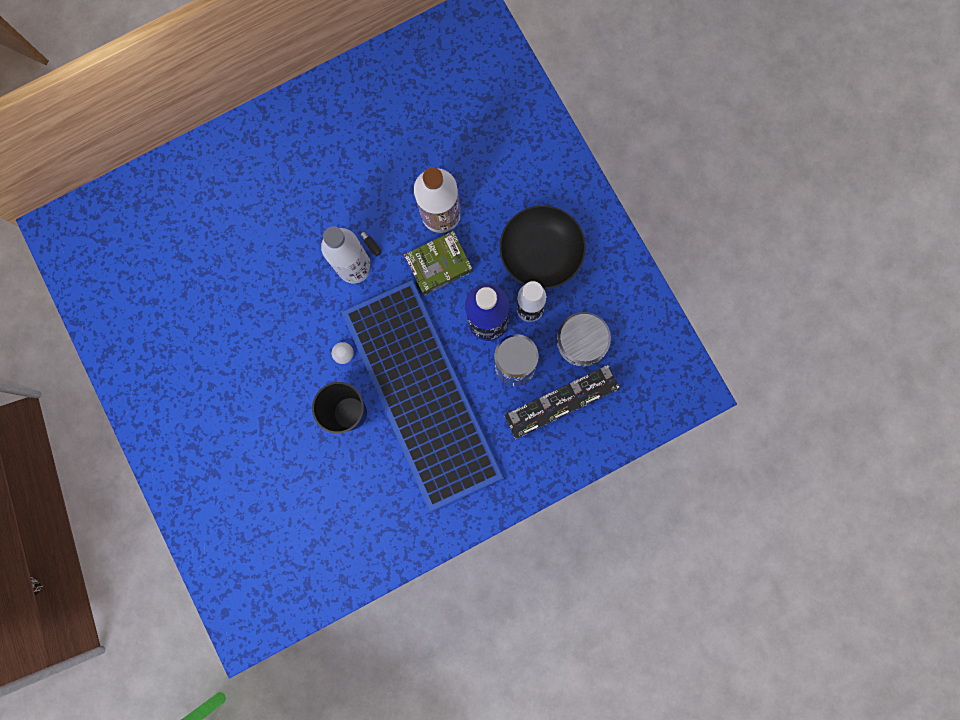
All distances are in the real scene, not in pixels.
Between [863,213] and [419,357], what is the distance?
4.394 feet

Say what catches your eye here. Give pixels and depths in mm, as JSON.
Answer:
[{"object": "box", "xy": [561, 401], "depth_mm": 1363}, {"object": "cup", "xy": [338, 408], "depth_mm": 1412}]

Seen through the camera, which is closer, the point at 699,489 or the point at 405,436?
the point at 405,436

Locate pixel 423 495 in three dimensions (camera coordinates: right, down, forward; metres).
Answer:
(-0.090, 0.216, 1.379)

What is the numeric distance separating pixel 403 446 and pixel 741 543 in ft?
3.396

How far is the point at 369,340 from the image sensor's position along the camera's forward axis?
141.7 cm

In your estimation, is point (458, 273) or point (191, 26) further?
point (458, 273)

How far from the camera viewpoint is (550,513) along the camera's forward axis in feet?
6.797

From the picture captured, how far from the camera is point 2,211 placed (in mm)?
1436

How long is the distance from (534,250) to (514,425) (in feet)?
0.979

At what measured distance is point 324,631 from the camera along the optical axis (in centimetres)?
204.7

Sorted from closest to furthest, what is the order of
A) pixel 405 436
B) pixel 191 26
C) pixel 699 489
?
pixel 191 26, pixel 405 436, pixel 699 489

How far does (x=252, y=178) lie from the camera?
147.6 cm

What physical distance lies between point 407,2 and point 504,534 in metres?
1.200

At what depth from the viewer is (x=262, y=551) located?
1387mm

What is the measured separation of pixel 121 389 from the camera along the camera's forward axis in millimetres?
1430

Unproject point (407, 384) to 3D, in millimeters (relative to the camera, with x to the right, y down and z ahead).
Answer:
(-117, 40, 1402)

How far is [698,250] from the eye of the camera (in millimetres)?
2152
